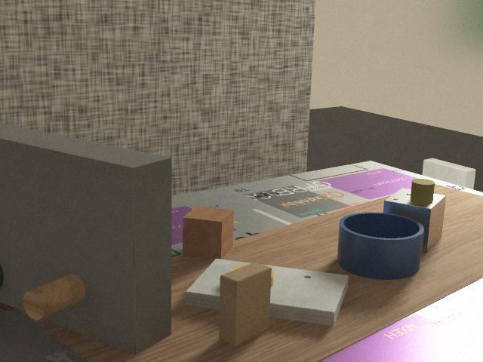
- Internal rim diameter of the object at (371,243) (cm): 8.0
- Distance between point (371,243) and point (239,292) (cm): 19.1
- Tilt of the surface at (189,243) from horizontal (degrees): 90
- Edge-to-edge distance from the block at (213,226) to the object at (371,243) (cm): 11.7
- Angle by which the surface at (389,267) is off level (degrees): 89
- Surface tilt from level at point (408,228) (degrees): 89
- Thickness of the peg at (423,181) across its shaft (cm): 2.6
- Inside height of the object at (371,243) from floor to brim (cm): 4.0
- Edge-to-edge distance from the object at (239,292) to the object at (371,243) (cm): 15.0
